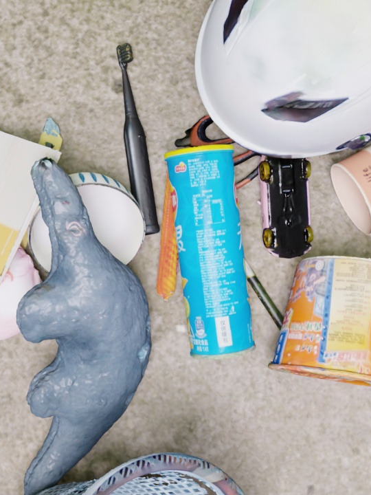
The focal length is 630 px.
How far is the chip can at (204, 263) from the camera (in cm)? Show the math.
Edge pixels: (196, 146), (220, 357)
Actual size across the line of sight ≈ 21.7 cm
Size in the image = √((220 − 196)² + (357 − 146)²) = 212 px
Depth = focal length × actual size ÷ size in the image = 630 × 21.7 ÷ 212 = 64.5 cm
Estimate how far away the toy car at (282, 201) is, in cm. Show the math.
Edge pixels: (283, 158), (287, 258)
Actual size across the line of sight ≈ 10.8 cm
Size in the image = √((287 − 283)² + (258 − 158)²) = 100 px
Depth = focal length × actual size ÷ size in the image = 630 × 10.8 ÷ 100 = 68.0 cm
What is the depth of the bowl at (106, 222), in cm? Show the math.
Edge pixels: (28, 233), (144, 233)
Actual size across the line of sight ≈ 12.1 cm
Size in the image = 144 − 28 = 116 px
Depth = focal length × actual size ÷ size in the image = 630 × 12.1 ÷ 116 = 65.7 cm
